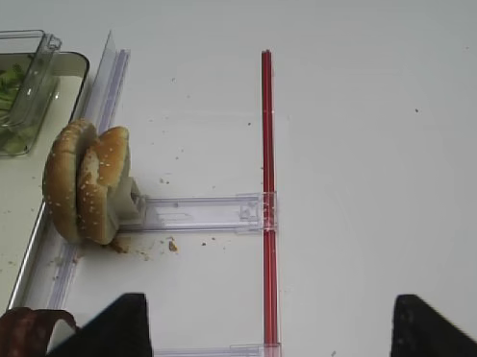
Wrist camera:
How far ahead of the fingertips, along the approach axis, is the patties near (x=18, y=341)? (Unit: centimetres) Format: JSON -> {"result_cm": 12.9}
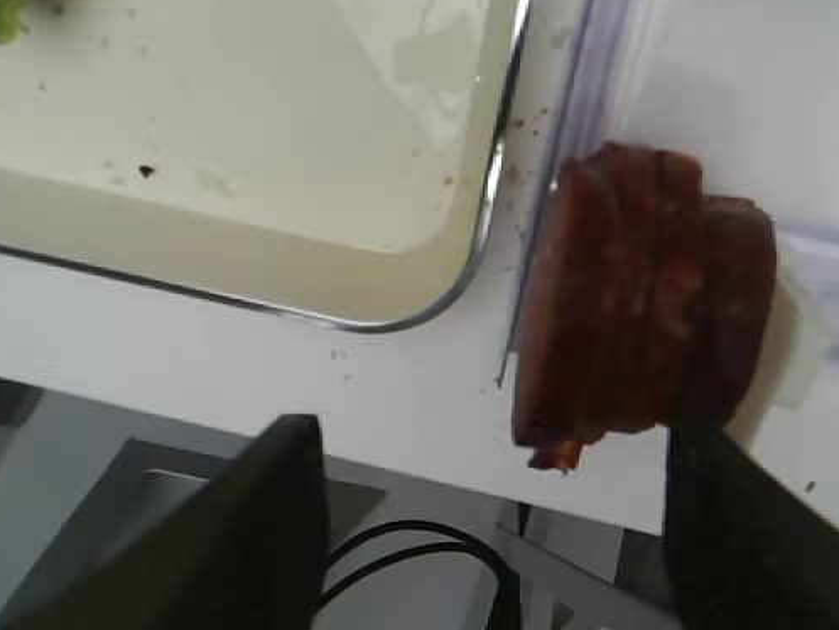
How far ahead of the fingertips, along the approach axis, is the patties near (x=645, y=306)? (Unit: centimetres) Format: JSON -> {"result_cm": 3.5}
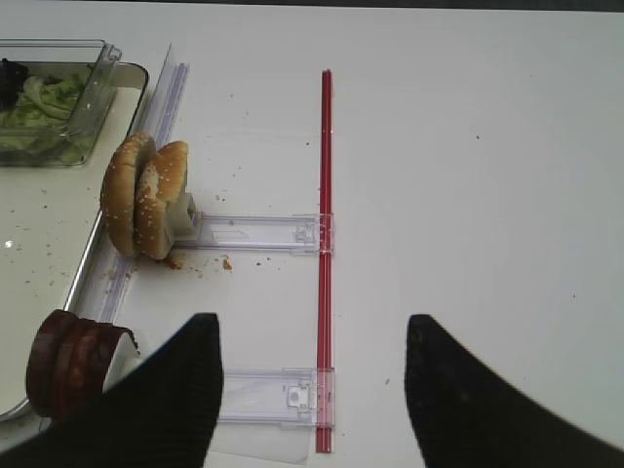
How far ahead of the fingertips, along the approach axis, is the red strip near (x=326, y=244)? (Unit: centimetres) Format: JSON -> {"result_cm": 26.7}
